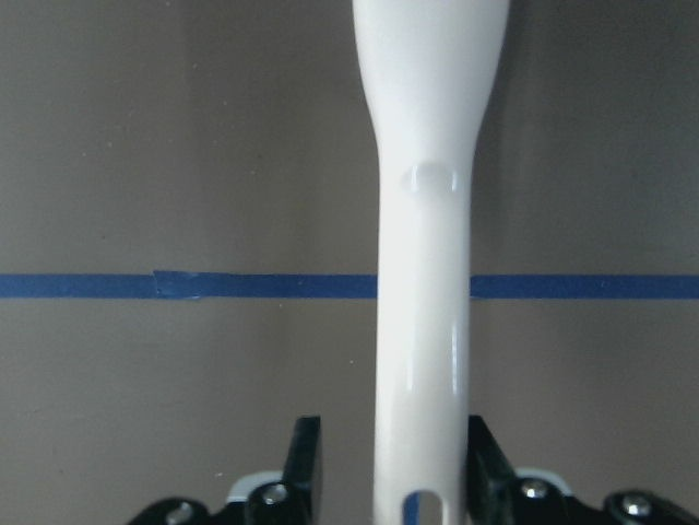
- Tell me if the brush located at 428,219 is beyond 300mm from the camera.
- No
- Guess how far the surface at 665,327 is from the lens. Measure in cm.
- Depth: 20.4cm.
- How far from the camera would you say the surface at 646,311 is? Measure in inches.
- The surface at 646,311 sits about 7.9in away.
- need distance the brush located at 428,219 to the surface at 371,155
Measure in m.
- They're about 0.067m apart.
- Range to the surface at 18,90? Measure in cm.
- The depth is 17.3cm.
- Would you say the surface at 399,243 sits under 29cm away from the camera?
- Yes
